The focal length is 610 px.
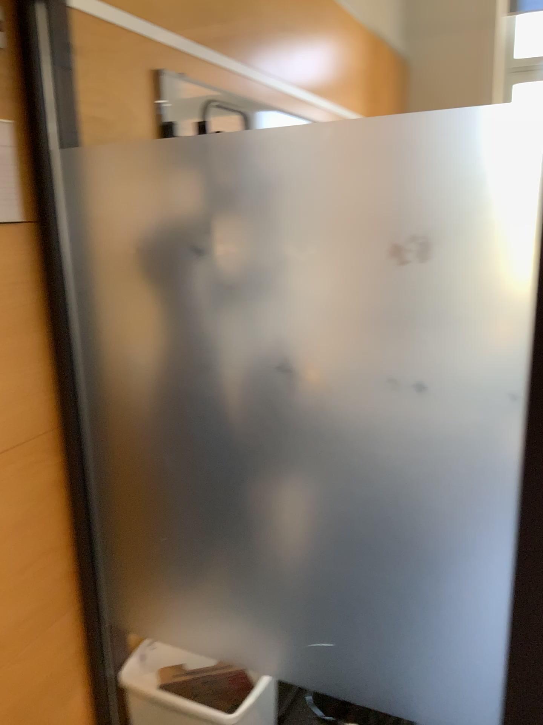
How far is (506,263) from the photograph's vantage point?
1029mm

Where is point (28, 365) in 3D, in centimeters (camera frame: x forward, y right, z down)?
(144, -57, 3)

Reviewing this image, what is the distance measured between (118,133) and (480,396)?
115cm

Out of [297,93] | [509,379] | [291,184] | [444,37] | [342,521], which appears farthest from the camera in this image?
[444,37]

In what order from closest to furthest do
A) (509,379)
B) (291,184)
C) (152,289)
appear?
(509,379), (291,184), (152,289)

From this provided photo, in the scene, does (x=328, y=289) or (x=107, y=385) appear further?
(x=107, y=385)

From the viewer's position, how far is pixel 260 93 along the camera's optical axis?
2.33 m

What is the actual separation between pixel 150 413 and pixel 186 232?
0.45 metres

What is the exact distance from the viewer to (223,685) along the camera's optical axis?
1782 millimetres

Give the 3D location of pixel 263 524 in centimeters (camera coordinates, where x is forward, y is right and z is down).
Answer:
(138, -2, 39)

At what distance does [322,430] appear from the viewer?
1251 mm

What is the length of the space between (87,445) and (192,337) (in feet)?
1.40

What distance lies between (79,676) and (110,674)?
0.13 metres

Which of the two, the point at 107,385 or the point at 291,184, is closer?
the point at 291,184

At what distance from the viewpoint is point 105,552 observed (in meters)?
1.65

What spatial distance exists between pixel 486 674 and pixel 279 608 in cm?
46

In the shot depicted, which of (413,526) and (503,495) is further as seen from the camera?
(413,526)

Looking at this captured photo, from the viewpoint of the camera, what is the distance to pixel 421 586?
1.24 meters

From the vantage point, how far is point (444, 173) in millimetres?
1050

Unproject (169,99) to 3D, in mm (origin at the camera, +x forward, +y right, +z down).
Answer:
(1674, -278, -704)

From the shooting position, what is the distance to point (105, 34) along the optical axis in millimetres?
1611

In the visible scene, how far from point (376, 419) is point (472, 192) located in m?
0.45

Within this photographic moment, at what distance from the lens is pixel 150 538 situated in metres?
1.55
